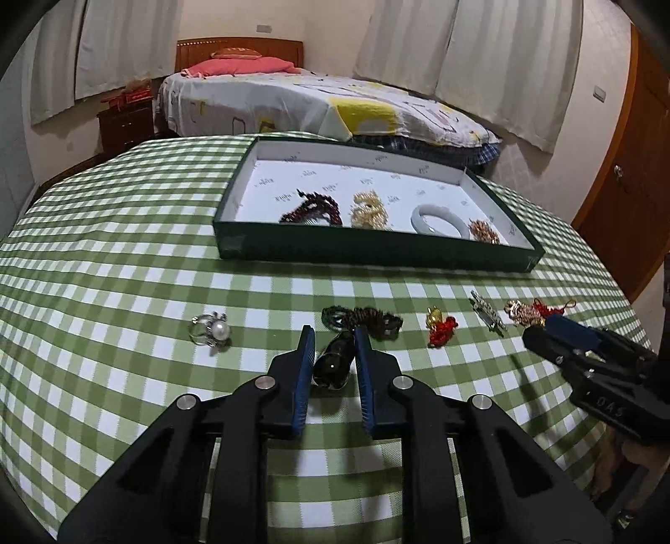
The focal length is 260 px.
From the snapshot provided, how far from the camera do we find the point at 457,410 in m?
0.07

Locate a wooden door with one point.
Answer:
(628,188)

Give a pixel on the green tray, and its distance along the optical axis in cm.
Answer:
(377, 253), 19.9 cm

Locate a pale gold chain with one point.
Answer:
(369, 209)

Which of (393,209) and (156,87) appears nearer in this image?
(393,209)

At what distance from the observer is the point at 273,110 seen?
0.58 metres

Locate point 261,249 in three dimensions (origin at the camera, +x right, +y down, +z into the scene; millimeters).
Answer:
(-54, -15, 182)

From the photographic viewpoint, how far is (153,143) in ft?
1.38

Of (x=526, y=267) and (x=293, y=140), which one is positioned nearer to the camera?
(x=526, y=267)

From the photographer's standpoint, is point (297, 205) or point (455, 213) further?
point (455, 213)

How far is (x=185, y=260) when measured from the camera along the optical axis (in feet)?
0.58

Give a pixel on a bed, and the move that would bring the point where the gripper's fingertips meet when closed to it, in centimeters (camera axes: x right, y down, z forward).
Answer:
(314, 105), offset (-4.6, -40.1, 35.8)

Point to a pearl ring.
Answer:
(212,331)

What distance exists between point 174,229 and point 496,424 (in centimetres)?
25.6

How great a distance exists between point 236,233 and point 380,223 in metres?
0.13

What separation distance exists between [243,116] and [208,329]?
0.79 metres

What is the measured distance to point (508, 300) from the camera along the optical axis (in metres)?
0.21

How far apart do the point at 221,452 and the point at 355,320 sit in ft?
0.39

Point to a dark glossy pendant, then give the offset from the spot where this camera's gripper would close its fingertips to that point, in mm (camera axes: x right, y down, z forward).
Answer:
[331,366], offset (-2, 7, -25)

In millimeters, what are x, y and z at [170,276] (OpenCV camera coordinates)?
(-123, 5, 164)

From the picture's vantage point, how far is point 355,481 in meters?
0.10

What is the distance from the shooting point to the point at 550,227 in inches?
15.43

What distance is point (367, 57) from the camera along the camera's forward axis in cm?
160.1
